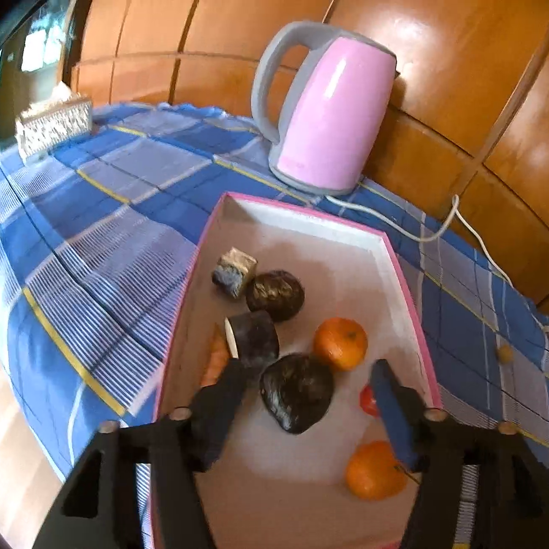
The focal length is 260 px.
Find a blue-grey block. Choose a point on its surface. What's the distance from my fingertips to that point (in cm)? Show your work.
Where the fingertips would meet: at (305, 361), depth ≈ 13.1 cm
Blue-grey block: at (235, 271), depth ≈ 18.2 cm
Ahead = object depth - fingertip depth = 18.2 - 13.1 = 5.1 cm
Right of the fingertips ≈ -5.0 cm
Down from the fingertips ≈ -5.1 cm
Total distance = √(ahead² + right² + down²) = √(5.1² + (-5.0)² + (-5.1)²) = 8.8 cm
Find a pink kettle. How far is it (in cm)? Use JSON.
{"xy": [333, 113], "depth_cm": 26.5}
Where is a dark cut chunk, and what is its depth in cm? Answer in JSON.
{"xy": [252, 344], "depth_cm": 15.0}
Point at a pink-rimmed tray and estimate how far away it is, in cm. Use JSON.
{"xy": [410, 304], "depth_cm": 22.6}
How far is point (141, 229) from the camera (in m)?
0.216
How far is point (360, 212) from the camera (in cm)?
35.8
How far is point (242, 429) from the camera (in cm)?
14.1
